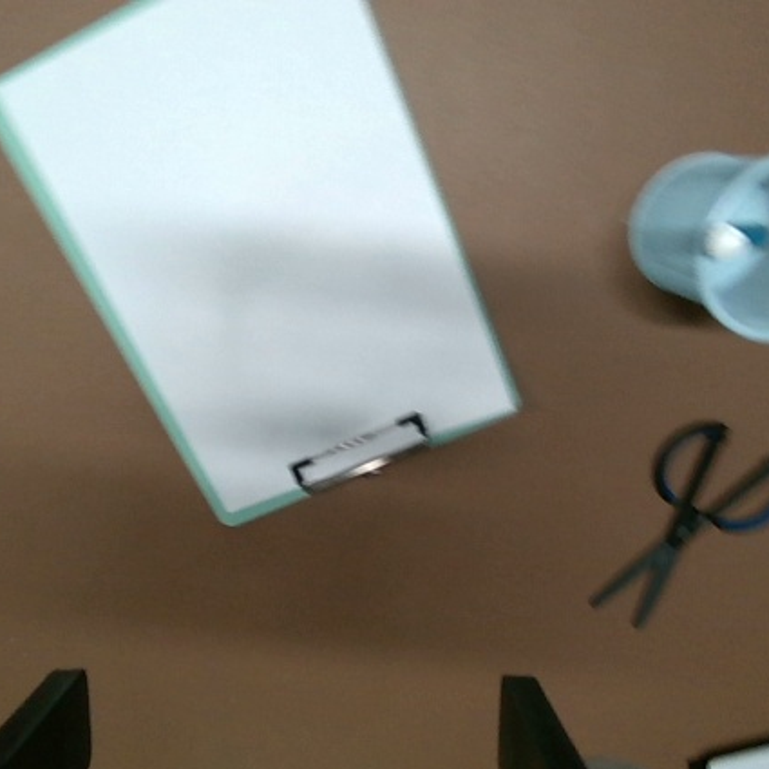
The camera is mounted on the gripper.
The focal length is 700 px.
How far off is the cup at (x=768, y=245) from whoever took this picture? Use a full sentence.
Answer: The cup at (x=768, y=245) appears at a camera distance of 411 mm.
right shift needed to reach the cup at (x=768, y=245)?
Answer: Yes
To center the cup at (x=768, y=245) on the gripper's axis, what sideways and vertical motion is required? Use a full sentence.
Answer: The in-plane displacement from the gripper axis to the cup at (x=768, y=245) amounts to 263 mm to the right and 144 mm up.
